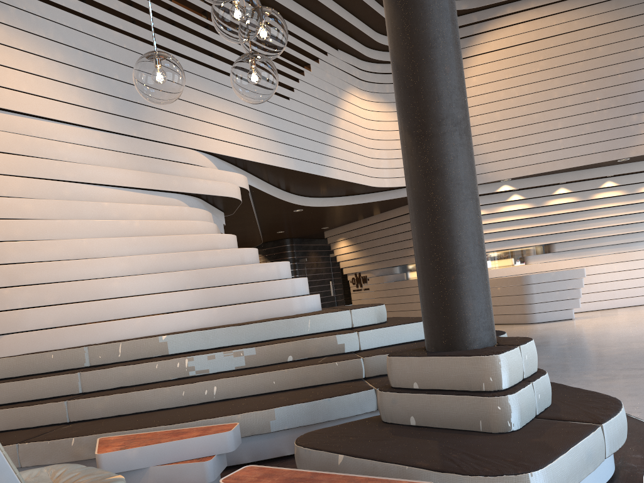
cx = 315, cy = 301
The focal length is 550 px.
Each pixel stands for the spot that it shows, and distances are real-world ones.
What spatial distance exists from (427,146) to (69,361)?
3163mm

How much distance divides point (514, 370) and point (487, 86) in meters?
8.96

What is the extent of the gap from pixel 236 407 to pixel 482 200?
827cm

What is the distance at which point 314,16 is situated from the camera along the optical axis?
8.65 meters

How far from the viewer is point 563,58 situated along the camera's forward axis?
977cm

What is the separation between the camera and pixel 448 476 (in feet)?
7.05

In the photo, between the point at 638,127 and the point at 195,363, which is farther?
the point at 638,127

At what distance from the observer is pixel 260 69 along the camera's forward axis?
1.86 metres

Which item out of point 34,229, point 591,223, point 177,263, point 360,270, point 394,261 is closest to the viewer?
point 34,229

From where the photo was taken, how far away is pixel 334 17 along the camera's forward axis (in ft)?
29.2

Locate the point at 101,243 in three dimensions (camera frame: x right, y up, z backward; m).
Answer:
(-1.85, 0.50, -4.79)

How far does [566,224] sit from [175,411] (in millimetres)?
9352

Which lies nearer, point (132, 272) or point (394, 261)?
point (132, 272)

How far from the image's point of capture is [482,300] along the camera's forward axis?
9.40 ft

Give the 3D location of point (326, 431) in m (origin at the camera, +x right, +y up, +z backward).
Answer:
(0.06, -0.70, -2.99)

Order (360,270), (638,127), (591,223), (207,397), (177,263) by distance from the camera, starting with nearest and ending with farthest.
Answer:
(207,397) → (177,263) → (638,127) → (591,223) → (360,270)

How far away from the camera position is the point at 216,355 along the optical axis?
14.4 feet

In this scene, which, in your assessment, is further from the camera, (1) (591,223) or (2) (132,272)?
(1) (591,223)

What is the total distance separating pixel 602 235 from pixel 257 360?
902 centimetres

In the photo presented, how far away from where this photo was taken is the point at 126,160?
18.0 ft

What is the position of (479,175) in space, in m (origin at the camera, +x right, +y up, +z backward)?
(3.06, 2.35, -10.33)

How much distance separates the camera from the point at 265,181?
8.59 metres

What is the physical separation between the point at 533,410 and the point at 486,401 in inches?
12.4
